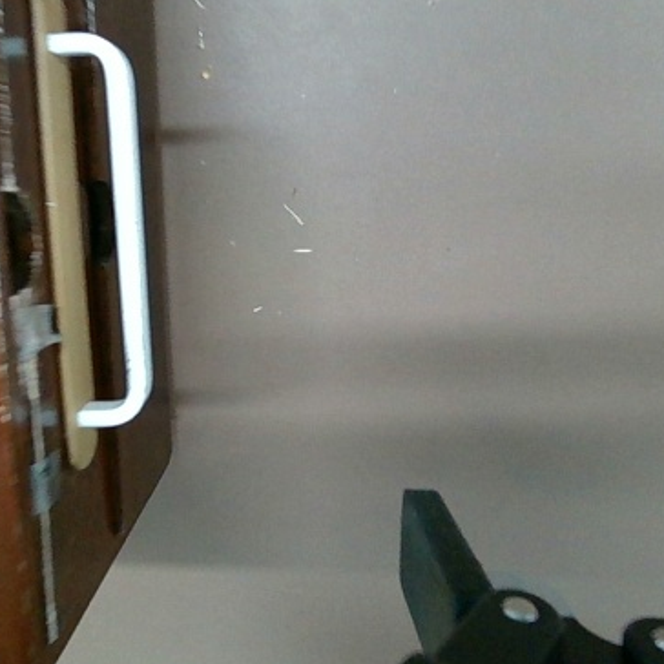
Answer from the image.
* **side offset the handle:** left 5.0 centimetres
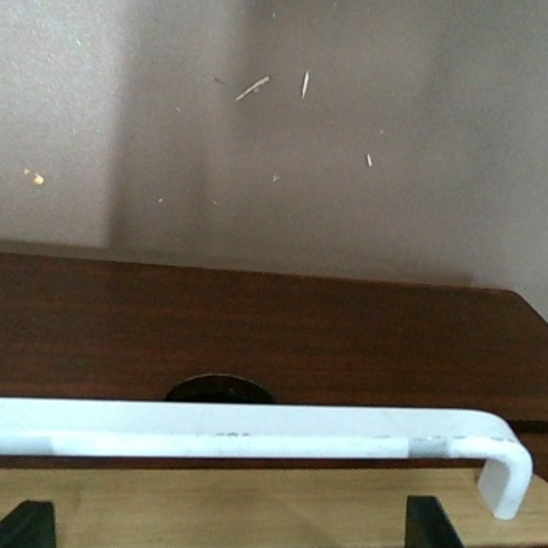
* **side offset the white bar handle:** left 5.2 centimetres
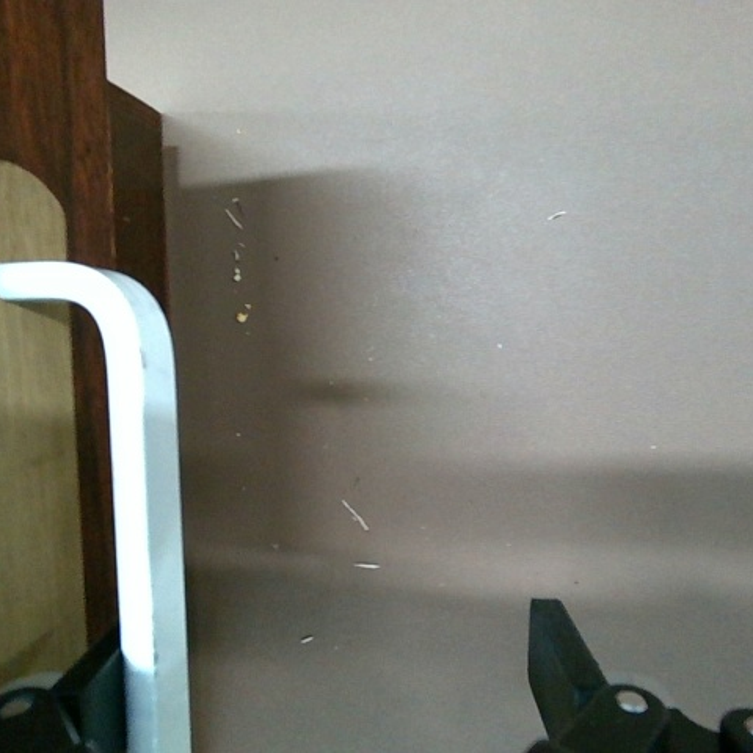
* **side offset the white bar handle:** left 4.2 centimetres
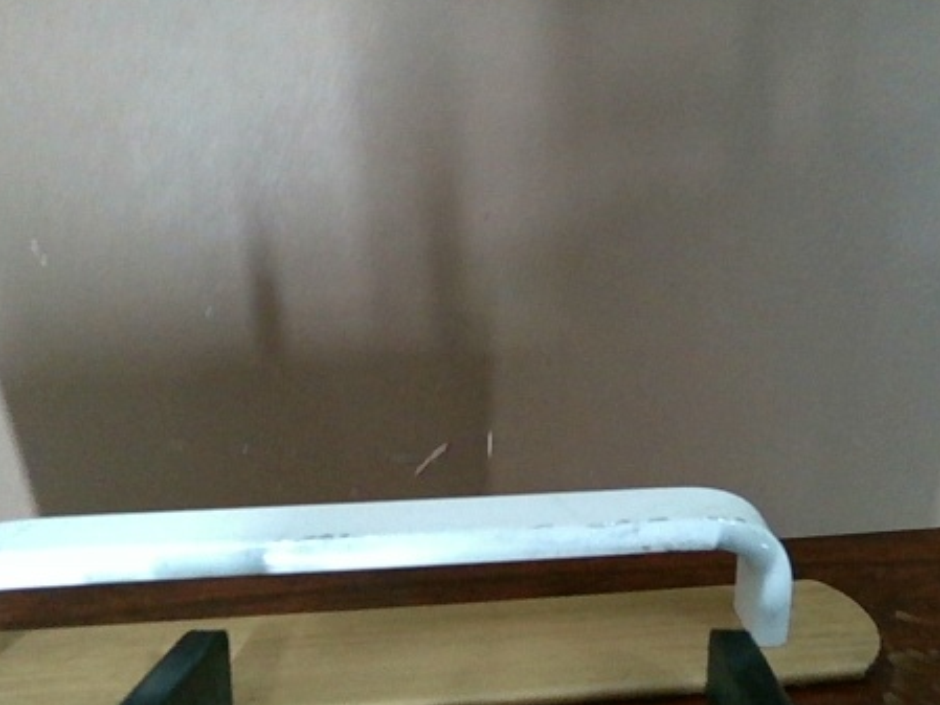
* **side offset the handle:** right 4.0 centimetres
